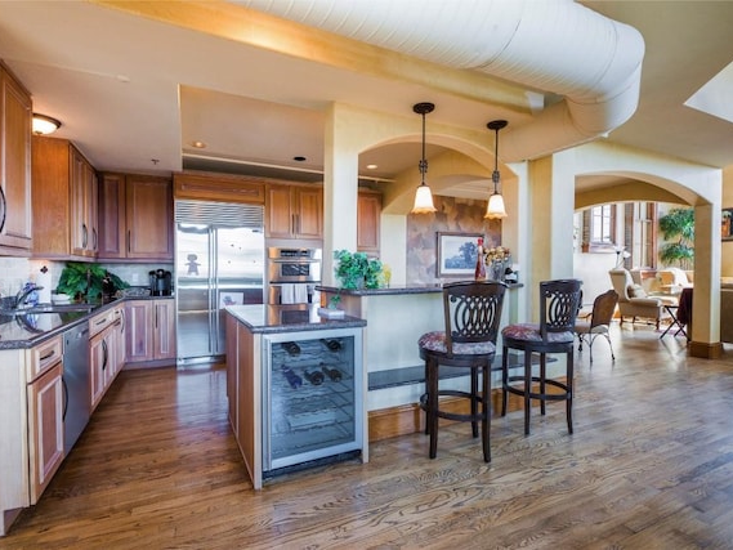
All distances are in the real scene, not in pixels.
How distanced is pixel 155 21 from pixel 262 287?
11.5ft

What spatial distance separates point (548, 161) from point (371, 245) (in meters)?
2.97

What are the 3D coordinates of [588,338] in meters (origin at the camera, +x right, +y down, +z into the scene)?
(3.89, 1.11, 6.89)

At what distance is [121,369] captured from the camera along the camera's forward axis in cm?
435

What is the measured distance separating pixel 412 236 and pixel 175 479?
519 cm

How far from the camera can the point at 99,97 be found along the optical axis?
261 cm

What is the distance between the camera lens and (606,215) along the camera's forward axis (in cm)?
996

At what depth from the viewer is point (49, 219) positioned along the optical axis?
330 cm

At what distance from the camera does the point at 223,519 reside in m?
1.84

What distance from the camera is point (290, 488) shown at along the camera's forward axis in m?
2.11

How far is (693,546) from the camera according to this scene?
173 centimetres

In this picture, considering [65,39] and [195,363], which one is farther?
[195,363]

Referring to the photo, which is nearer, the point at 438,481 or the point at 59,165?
the point at 438,481

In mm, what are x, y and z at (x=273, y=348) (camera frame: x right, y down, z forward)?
(-549, 433, 2256)

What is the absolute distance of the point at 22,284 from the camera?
3247 mm

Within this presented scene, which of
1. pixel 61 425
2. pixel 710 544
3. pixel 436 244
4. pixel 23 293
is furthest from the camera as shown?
pixel 436 244

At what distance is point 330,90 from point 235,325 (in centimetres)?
173

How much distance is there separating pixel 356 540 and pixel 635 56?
9.22ft

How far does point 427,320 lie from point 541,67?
6.32 feet

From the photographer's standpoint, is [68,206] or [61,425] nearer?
[61,425]

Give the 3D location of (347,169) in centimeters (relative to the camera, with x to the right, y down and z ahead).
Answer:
(-15, -78, 284)

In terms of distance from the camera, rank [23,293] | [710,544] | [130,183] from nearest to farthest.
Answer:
1. [710,544]
2. [23,293]
3. [130,183]

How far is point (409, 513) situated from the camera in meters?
1.92
